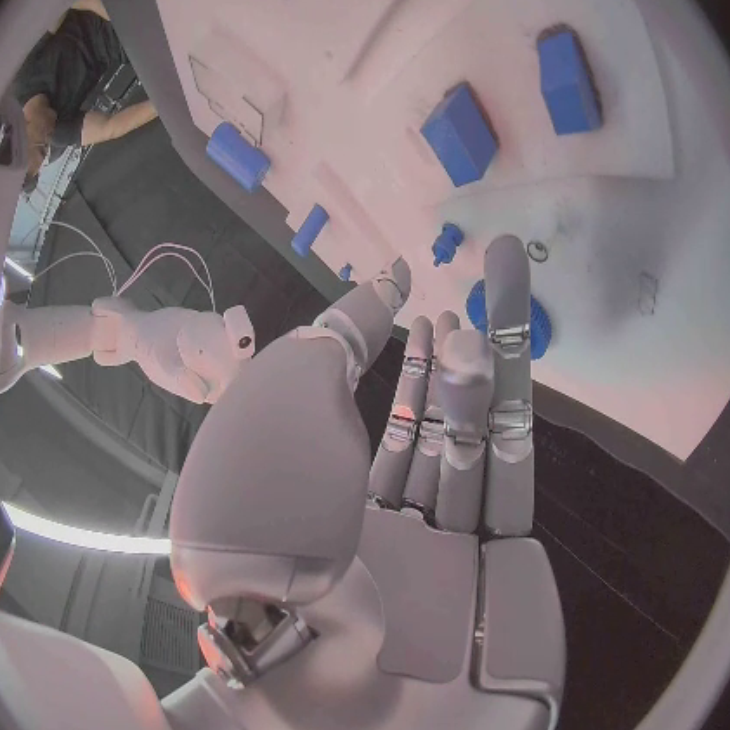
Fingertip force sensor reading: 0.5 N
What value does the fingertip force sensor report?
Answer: The fingertip force sensor reports 0.5 N.
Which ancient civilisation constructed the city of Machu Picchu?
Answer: The Inca civilisation
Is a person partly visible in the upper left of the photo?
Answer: Yes, a person is partly visible.
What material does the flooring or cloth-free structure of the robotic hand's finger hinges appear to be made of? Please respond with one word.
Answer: Metal
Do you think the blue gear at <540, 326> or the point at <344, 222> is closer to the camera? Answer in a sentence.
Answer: Pretty sure it's the blue gear at <540, 326>.
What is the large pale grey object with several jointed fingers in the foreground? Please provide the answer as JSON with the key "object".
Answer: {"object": "robotic hand"}
